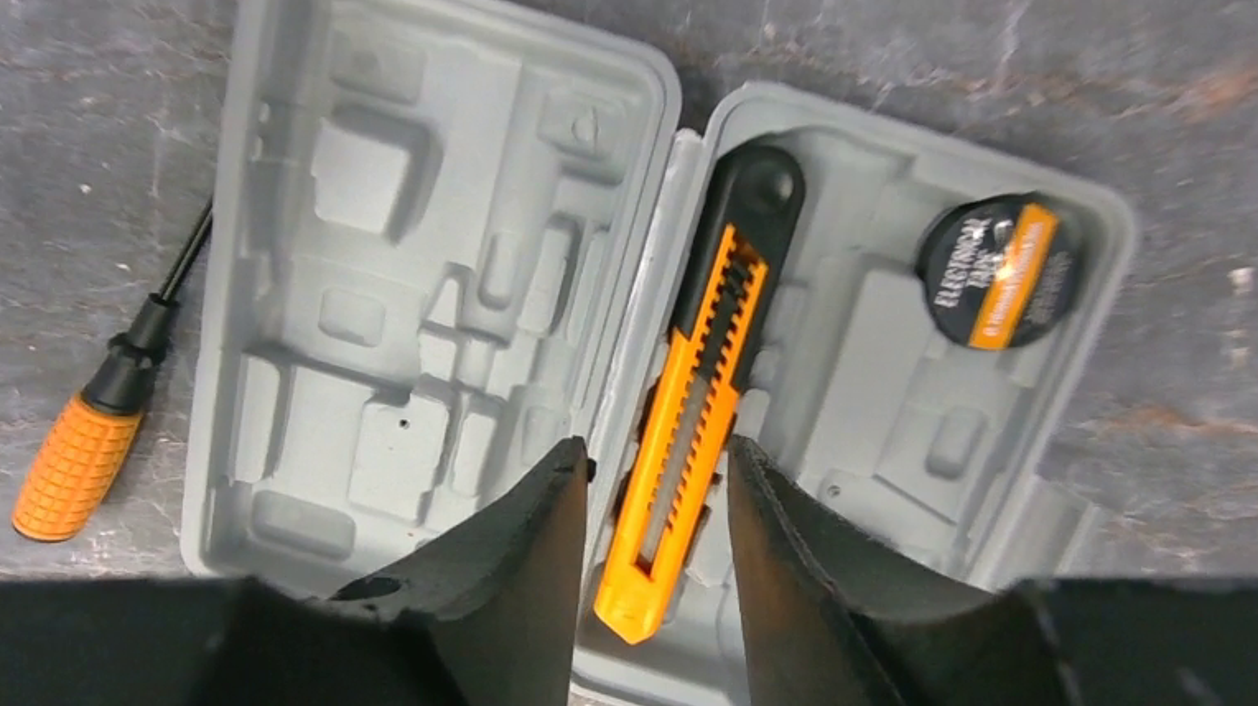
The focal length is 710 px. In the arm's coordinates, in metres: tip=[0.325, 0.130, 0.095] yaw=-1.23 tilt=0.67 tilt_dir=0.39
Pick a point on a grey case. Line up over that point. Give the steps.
Grey case: at (460, 176)
Spot straight below the gripper: (669, 382)
Gap right in the picture ≈ -0.064 m
Gap up in the picture ≈ 0.060 m
Picture right, in the arm's axes = (cos(yaw), sin(yaw)) = (cos(-1.23), sin(-1.23)) = (0.334, -0.942)
Picture up, in the arm's axes = (-sin(yaw), cos(yaw)) = (0.942, 0.334)
Move = gap right × picture right + gap up × picture up = -0.064 × (0.334, -0.942) + 0.060 × (0.942, 0.334) = (0.035, 0.080) m
Goal = tip + move = (0.325, 0.130) + (0.035, 0.080) = (0.360, 0.210) m
Distance to move = √(0.035² + 0.080²) = 0.087 m
Already lined up (within 0.02 m)? 0.087 ≥ 0.02, so no
